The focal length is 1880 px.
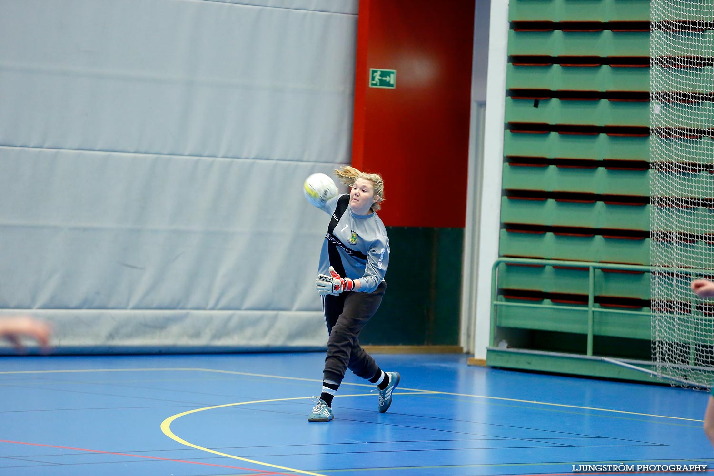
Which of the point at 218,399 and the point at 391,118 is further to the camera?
the point at 391,118

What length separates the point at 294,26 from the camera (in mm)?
22797

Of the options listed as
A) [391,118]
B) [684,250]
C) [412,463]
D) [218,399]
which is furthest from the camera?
[391,118]

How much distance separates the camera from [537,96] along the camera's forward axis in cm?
2092

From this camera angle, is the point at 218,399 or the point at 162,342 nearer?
the point at 218,399

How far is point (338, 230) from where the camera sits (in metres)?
14.0

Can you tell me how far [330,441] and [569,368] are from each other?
829 centimetres

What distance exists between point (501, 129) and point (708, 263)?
3.35m

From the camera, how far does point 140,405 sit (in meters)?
14.4

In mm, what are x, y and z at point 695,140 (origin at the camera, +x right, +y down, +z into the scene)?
(3434, -993, 19062)

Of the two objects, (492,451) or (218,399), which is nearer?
(492,451)

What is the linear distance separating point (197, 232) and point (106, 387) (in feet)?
20.5

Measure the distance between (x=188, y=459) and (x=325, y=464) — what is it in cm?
78

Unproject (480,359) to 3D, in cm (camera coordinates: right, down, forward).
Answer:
(141, 139, 2148)

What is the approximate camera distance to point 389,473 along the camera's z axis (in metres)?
10.2

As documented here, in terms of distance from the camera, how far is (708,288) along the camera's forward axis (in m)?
8.60

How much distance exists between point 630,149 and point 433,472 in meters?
9.91

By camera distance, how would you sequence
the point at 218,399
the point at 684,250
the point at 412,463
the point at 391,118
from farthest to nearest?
the point at 391,118 → the point at 684,250 → the point at 218,399 → the point at 412,463

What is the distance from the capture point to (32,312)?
2089 centimetres

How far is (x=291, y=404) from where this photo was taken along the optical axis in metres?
15.1

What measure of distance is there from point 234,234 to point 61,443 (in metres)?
11.3

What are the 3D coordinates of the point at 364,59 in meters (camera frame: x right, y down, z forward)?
(0.10, -2.16, 22.77)

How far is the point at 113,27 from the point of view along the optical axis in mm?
21234
